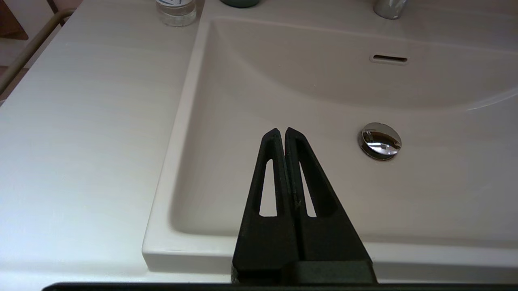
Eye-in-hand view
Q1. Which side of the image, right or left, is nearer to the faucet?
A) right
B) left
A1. A

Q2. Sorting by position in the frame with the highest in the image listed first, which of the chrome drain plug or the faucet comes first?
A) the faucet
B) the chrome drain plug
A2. A

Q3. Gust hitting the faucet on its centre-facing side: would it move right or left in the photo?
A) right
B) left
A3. A

